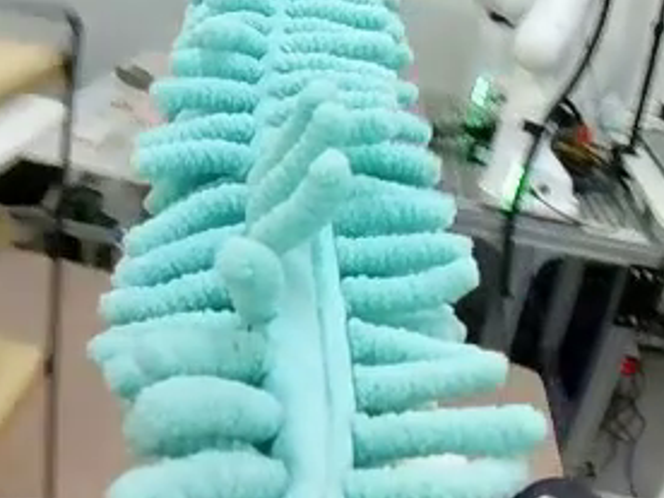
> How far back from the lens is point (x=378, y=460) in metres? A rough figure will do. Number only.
0.1
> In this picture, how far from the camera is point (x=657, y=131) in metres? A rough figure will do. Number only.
2.5
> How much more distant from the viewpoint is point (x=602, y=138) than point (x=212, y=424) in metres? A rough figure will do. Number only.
2.2
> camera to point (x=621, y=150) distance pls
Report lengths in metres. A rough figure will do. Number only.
2.2
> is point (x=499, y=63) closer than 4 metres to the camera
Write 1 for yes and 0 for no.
1
